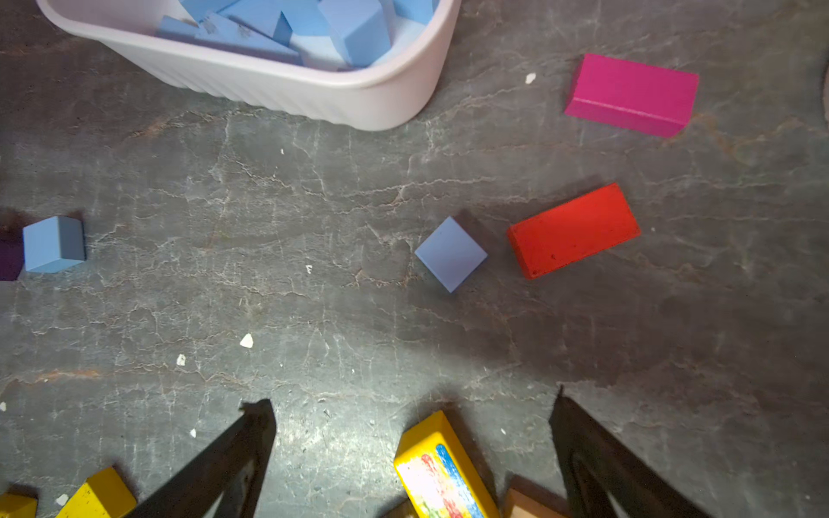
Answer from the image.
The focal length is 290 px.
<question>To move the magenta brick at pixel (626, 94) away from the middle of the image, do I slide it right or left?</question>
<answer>right</answer>
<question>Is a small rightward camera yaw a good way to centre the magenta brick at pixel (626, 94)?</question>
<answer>yes</answer>
